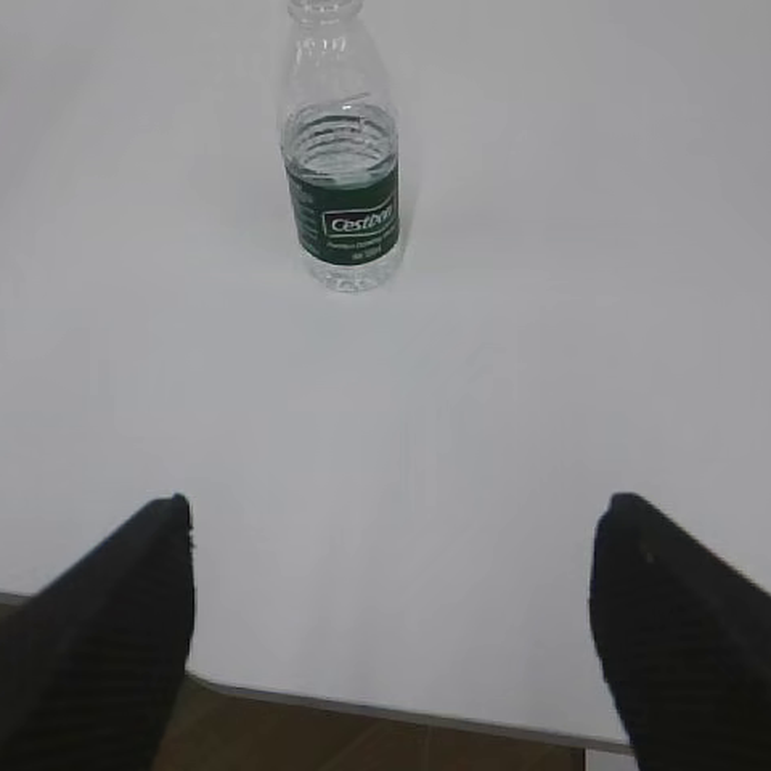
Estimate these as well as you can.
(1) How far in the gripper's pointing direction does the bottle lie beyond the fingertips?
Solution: approximately 28.9 cm
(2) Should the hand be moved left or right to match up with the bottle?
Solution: left
